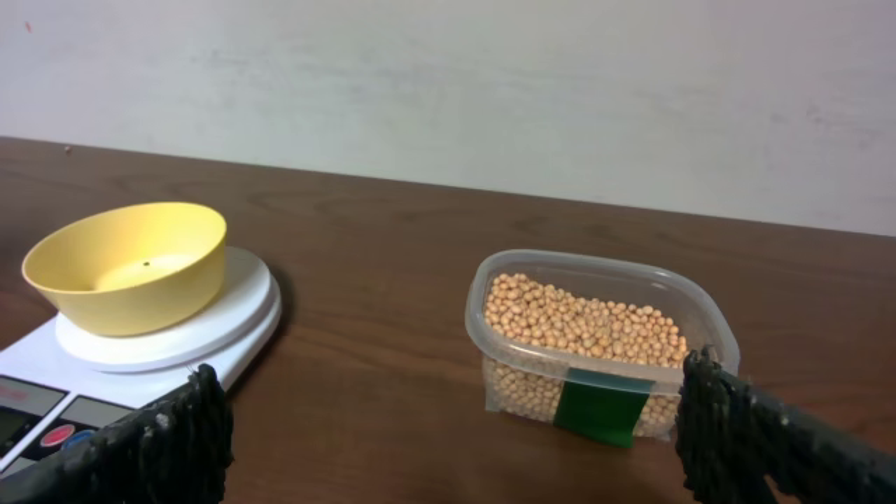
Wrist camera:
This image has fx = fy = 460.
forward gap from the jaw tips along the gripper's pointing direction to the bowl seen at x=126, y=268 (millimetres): 225
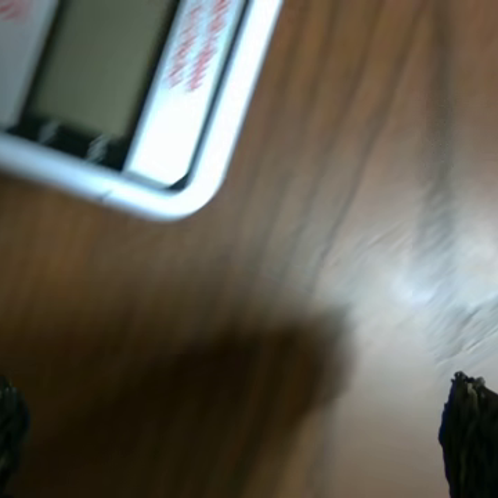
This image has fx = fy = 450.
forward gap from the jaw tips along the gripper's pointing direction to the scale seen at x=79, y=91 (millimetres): 31
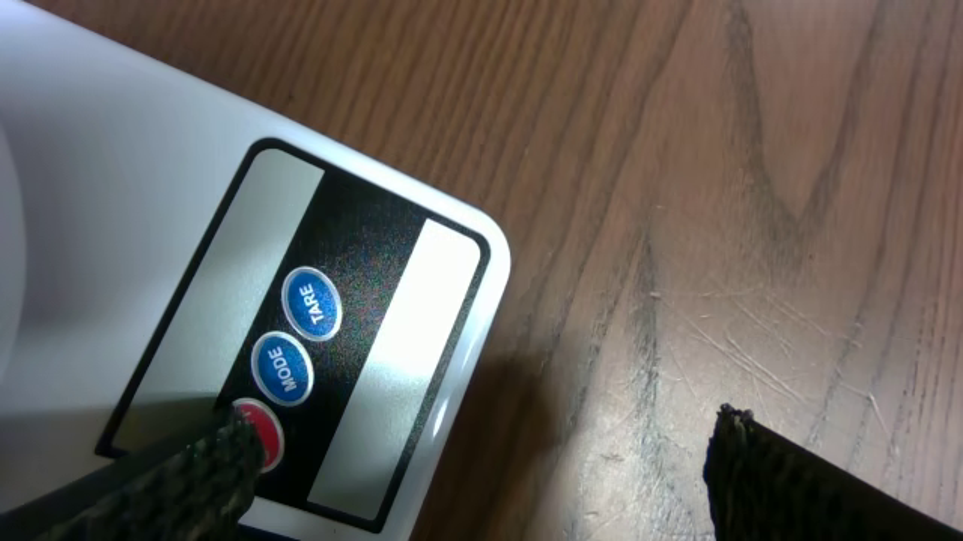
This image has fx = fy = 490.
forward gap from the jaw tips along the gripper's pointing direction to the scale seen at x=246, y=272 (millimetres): 17
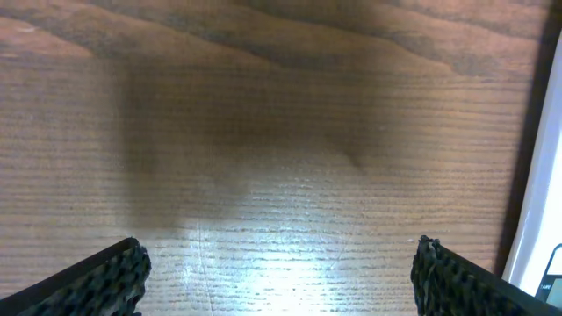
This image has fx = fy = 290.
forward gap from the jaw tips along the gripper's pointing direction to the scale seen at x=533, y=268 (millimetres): 26
